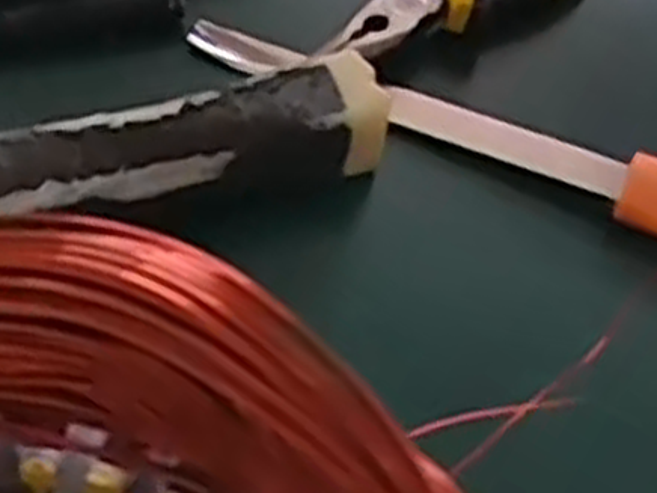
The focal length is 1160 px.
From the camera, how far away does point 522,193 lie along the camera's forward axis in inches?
14.84

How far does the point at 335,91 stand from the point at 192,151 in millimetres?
49

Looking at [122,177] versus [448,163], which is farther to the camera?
[448,163]

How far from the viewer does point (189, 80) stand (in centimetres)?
39.9

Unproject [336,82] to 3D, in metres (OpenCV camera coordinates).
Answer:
(0.002, -0.051, 0.358)

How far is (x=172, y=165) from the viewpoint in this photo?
1.100 ft

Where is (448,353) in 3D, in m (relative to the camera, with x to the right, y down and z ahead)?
(0.038, 0.034, 0.376)

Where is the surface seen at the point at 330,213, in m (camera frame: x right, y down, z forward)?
(0.001, -0.011, 0.374)

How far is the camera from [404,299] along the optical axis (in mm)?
377

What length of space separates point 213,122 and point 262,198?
0.040 meters

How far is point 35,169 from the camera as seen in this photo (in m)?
0.323

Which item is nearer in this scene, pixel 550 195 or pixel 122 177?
pixel 122 177

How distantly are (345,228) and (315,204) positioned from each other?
0.012 meters

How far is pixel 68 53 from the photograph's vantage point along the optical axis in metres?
0.394

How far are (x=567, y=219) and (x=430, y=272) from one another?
46mm

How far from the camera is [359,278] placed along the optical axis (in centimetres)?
37.7

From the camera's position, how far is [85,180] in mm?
325

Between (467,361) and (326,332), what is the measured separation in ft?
0.151

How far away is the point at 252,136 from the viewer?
345 millimetres

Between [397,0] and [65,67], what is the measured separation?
11.7 cm
